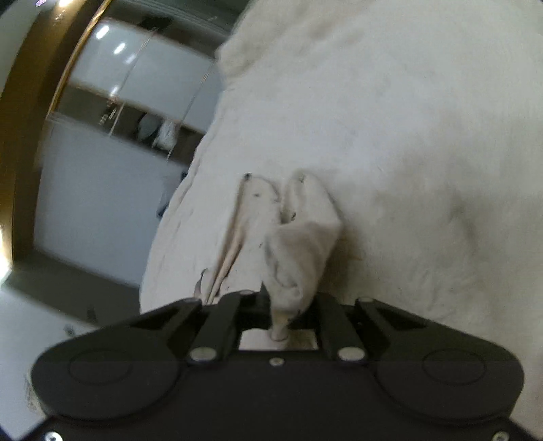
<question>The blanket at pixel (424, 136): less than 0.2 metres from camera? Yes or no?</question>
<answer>Yes</answer>
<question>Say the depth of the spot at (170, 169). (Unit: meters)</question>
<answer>2.25 metres</answer>
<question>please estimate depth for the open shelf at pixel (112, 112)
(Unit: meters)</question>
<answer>1.84 metres</answer>
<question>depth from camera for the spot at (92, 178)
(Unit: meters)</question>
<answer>2.01 metres</answer>
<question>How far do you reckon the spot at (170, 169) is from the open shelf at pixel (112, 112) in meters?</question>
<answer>0.87 metres</answer>
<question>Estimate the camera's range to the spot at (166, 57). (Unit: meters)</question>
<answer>1.75 metres</answer>
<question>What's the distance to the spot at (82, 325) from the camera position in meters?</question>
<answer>1.88 metres</answer>
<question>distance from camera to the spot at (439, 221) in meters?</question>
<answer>0.11 metres</answer>
